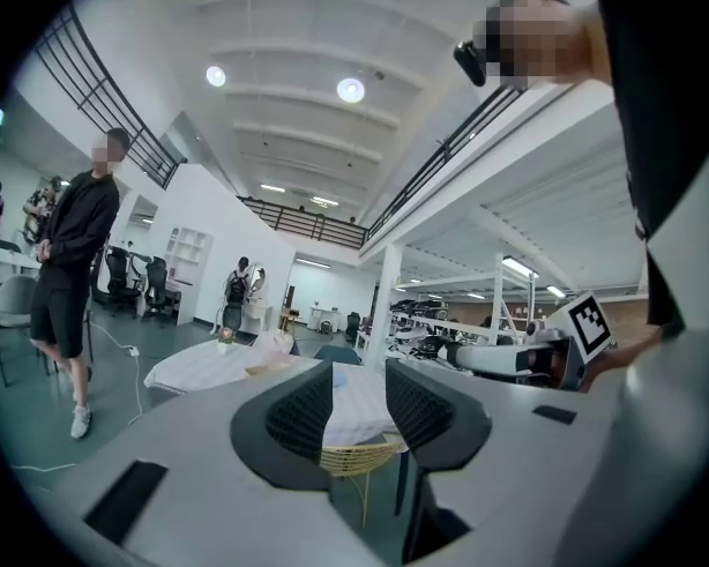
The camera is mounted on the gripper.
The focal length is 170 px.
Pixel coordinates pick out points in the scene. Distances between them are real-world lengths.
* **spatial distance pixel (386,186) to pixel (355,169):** 1.92 m
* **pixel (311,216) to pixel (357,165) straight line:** 2.84 m
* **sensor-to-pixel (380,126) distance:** 4.15 m
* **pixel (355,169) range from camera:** 6.09 m
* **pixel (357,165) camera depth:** 5.90 m
